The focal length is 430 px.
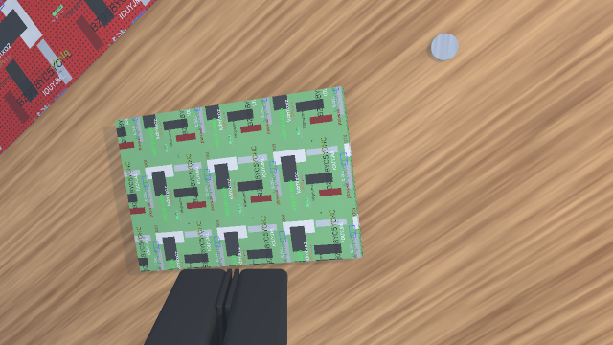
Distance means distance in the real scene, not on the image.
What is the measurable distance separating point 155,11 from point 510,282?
1.181 ft

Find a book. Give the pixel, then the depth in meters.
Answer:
[242, 183], 0.353 meters

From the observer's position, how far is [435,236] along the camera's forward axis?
33.7 cm

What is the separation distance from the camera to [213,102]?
361 mm

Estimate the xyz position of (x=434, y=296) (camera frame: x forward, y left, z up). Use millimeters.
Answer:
(343, -102, -99)

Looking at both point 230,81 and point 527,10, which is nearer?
point 527,10

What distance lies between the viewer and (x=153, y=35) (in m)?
0.364

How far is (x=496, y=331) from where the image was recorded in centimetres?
33.6

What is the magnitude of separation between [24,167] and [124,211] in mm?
110

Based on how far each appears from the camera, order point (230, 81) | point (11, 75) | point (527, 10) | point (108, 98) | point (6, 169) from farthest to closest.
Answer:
1. point (11, 75)
2. point (6, 169)
3. point (108, 98)
4. point (230, 81)
5. point (527, 10)

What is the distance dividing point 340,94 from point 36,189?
0.987 feet

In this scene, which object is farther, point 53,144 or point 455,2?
point 53,144

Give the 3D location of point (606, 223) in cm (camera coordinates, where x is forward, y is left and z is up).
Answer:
(31.2, -21.8, -3.7)

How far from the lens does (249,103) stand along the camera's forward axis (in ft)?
1.128

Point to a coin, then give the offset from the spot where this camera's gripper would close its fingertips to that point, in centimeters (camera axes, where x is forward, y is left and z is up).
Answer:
(444, 46), offset (21.0, -12.0, 12.5)

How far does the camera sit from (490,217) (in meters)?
0.327

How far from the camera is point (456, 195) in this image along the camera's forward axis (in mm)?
330

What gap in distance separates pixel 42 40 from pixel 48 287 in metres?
1.209

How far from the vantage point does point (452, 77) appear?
32.1 centimetres
